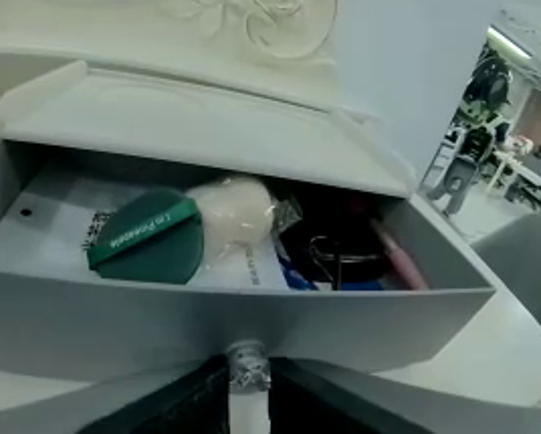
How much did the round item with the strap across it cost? The photo doesn't show a price, so I can't tell what it cost.
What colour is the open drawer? The open drawer is grey or white.
the depth at the green round case @ (146, 237), in cm? 12.8 cm
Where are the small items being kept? In an open drawer
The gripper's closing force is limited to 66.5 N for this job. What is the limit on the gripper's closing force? 66.5 N
